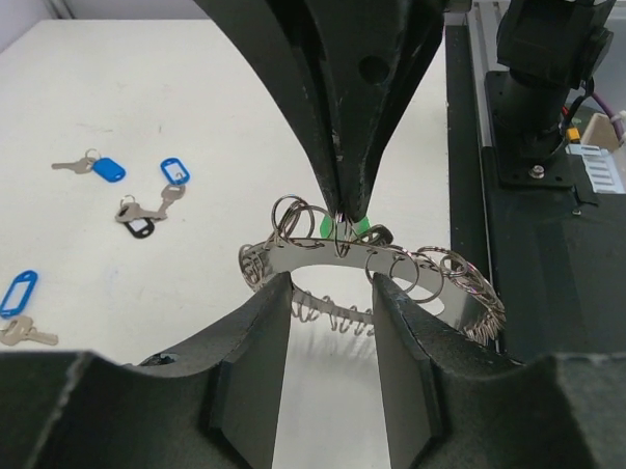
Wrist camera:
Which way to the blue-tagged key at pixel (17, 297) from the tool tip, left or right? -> Should be left.
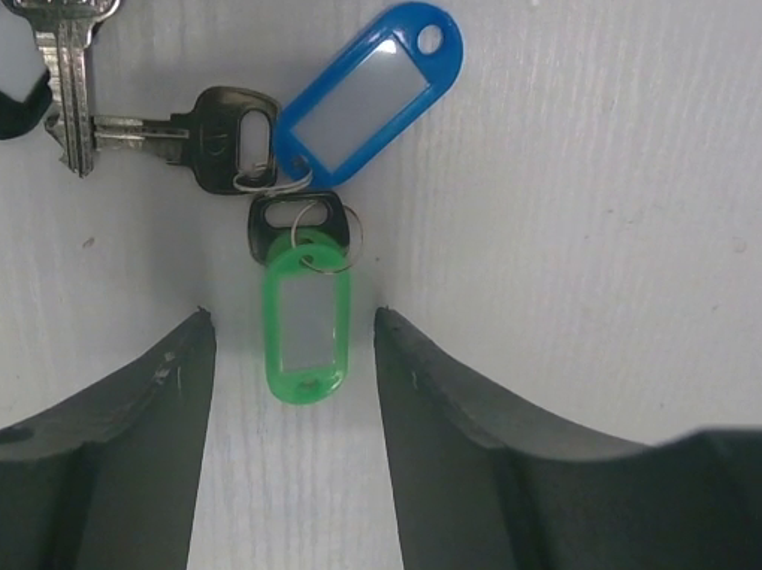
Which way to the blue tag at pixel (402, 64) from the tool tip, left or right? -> Should be right.
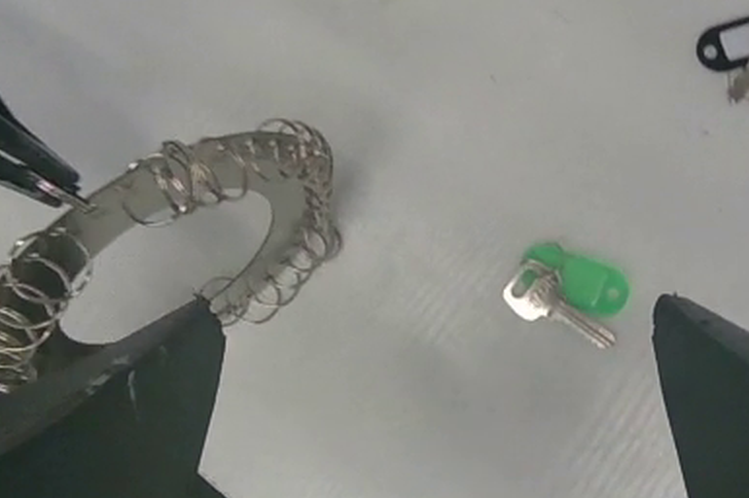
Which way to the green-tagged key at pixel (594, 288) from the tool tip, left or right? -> Should be right.
